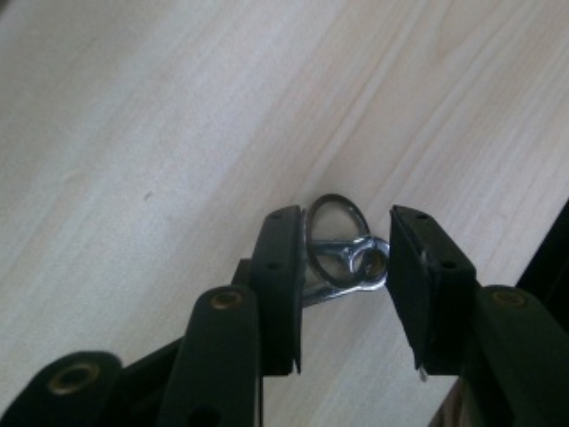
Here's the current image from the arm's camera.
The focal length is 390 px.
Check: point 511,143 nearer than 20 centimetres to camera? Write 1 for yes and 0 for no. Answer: 1
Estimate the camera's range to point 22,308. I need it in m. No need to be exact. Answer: 0.13 metres from the camera.
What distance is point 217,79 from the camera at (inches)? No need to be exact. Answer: I'd say 5 inches.
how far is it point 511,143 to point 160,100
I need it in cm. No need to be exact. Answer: About 12 centimetres.
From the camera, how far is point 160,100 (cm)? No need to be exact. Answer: It's about 13 centimetres away.
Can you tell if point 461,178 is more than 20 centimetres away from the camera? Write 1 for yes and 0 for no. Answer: 0
